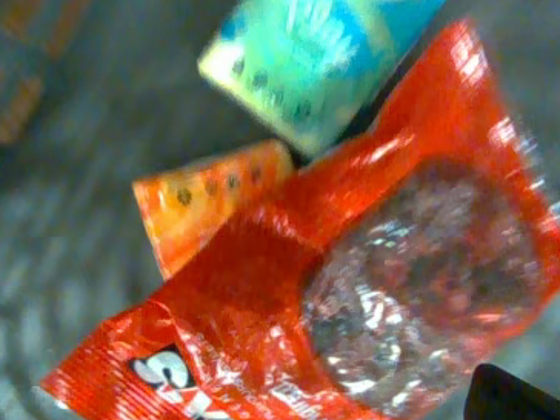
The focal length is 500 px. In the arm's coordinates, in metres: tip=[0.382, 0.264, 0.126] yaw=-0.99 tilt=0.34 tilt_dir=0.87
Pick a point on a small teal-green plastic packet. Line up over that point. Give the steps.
Small teal-green plastic packet: pixel (325, 25)
Going straight down, the gripper lands at: (238, 321)
Gap right in the image ≈ 0.023 m
Gap up in the image ≈ 0.086 m
Image right, in the arm's axes = (cos(yaw), sin(yaw)) = (cos(-0.99), sin(-0.99)) = (0.549, -0.836)
Image up, in the arm's axes = (-sin(yaw), cos(yaw)) = (0.836, 0.549)
Move = gap right × image right + gap up × image up = 0.023 × (0.549, -0.836) + 0.086 × (0.836, 0.549) = (0.085, 0.028) m
New position = tip + move = (0.382, 0.264) + (0.085, 0.028) = (0.467, 0.292) m
Length of the move = √(0.085² + 0.028²) = 0.089 m
Already lined up (within 0.02 m)? 0.089 ≥ 0.02, so no
